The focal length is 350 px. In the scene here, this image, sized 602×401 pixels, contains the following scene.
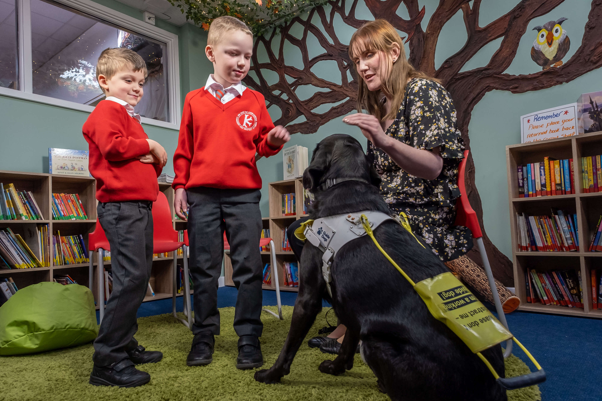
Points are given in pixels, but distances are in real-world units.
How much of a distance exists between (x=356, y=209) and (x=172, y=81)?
422 cm

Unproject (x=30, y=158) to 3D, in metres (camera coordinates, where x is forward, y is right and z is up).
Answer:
(3.23, -2.48, 0.38)

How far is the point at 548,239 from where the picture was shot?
2.61m

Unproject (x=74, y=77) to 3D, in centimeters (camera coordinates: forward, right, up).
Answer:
(375, -239, 129)

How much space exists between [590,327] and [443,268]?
6.01ft

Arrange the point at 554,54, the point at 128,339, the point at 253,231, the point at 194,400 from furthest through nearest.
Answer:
1. the point at 554,54
2. the point at 253,231
3. the point at 128,339
4. the point at 194,400

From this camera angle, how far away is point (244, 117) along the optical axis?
1.69 meters

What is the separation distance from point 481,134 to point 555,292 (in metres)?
1.40

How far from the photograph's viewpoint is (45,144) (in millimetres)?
3329

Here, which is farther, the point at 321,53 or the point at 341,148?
the point at 321,53

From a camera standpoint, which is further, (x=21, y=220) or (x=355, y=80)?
(x=355, y=80)

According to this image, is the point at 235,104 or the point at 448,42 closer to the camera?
the point at 235,104

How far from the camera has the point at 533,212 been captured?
2.86m

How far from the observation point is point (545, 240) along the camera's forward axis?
2617 mm

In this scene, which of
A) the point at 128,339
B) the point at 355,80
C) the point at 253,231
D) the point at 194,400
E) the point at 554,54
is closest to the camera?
the point at 194,400

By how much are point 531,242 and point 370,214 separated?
2.26 metres

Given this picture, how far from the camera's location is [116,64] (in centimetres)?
158

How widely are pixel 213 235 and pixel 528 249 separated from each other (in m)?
2.40

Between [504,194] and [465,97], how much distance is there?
3.04ft

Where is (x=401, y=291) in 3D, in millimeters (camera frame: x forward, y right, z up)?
(896, 258, -236)

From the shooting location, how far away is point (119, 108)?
1.52 m

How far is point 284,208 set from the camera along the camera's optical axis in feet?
13.5

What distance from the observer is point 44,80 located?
11.5ft
